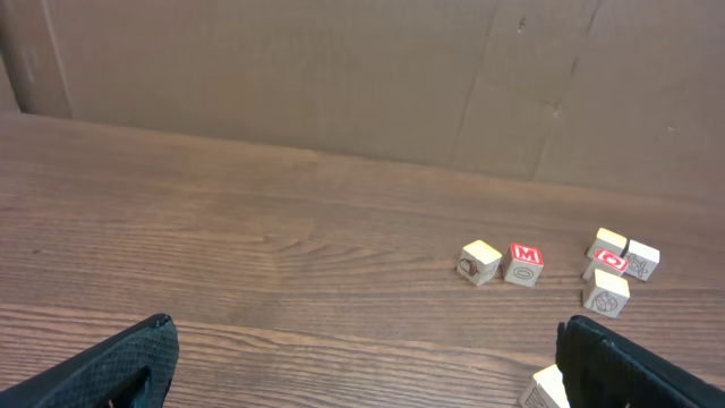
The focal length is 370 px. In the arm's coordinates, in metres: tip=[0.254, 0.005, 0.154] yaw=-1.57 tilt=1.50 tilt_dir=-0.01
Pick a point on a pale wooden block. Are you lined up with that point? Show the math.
Pale wooden block: at (479, 261)
Going straight down, the gripper lands: below the image
Gap right in the image ≈ 0.136 m
Gap up in the image ≈ 0.221 m
Image right, in the arm's axes = (cos(yaw), sin(yaw)) = (cos(-1.57), sin(-1.57)) = (0.001, -1.000)
Image up, in the arm's axes = (-sin(yaw), cos(yaw)) = (1.000, 0.001)
Move = gap right × image right + gap up × image up = 0.136 × (0.001, -1.000) + 0.221 × (1.000, 0.001) = (0.221, -0.136) m
New position = tip + move = (0.254, 0.005) + (0.221, -0.136) = (0.475, -0.131) m
Length of the move = √(0.221² + (-0.136)²) = 0.259 m
Lined up (within 0.02 m)? 0.259 ≥ 0.02, so no
